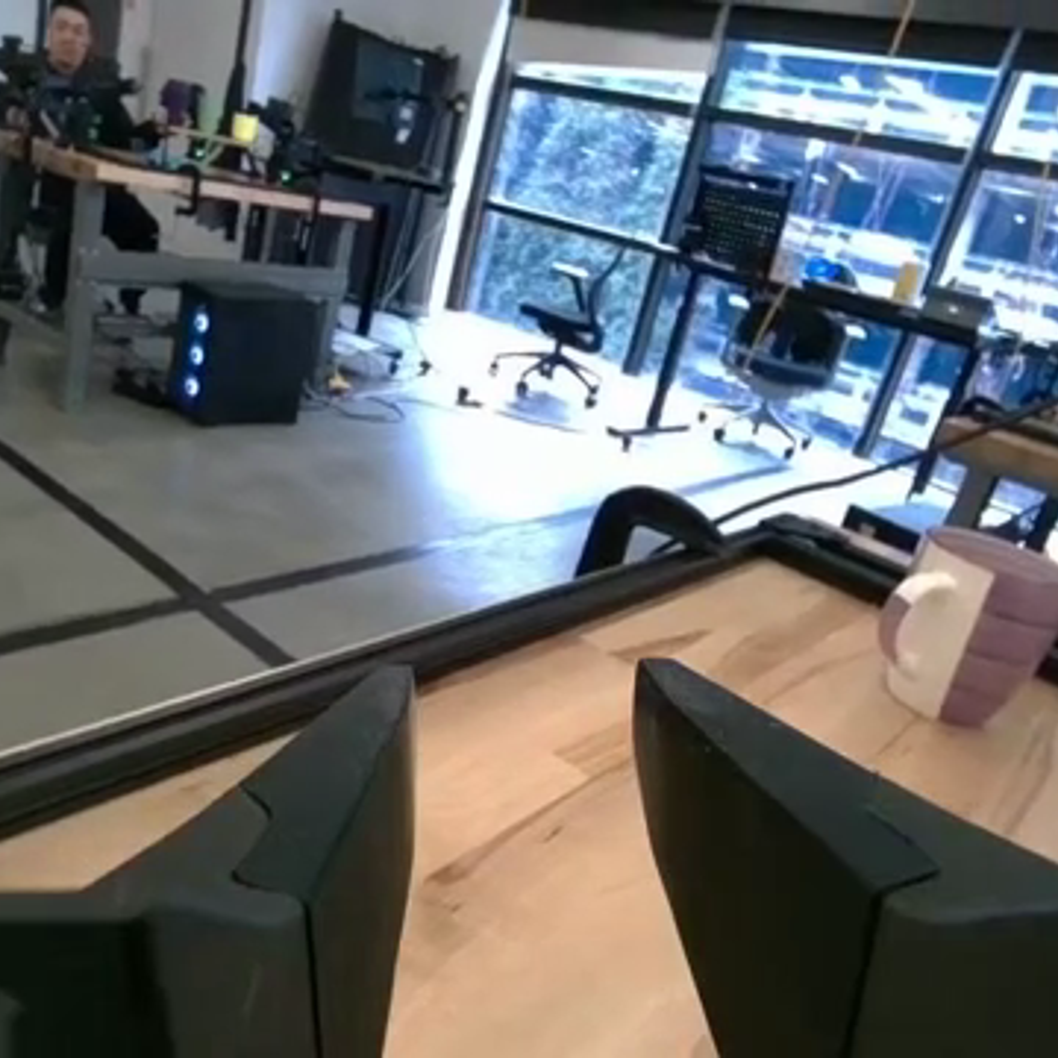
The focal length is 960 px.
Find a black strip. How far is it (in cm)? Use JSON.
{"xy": [160, 568], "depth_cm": 227.9}
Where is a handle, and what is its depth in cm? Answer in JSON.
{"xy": [924, 586], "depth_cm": 54.8}
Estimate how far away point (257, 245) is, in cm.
349.1
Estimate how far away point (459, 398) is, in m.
4.37
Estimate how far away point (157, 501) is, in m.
2.65
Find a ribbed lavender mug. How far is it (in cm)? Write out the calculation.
Pixel: (983, 603)
Edges: (897, 589), (1039, 666)
Span in the image = √((1039 − 897)² + (666 − 589)²) = 162 px
Real span ≈ 9.5 cm
Depth = focal length × real span ÷ span in the image = 960 × 9.5 ÷ 162 = 56.3 cm
